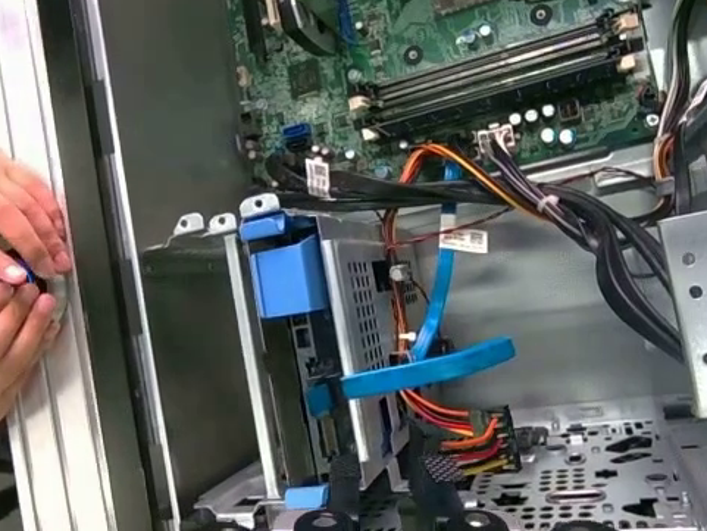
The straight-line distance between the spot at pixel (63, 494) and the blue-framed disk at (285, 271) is 38 centimeters.
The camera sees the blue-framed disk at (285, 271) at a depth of 23 centimeters.
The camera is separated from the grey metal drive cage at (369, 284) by 27 centimeters.
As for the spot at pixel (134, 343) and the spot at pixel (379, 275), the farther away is the spot at pixel (379, 275).
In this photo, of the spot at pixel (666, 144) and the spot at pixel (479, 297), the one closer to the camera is the spot at pixel (666, 144).
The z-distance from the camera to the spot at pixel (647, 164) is 31 centimeters.
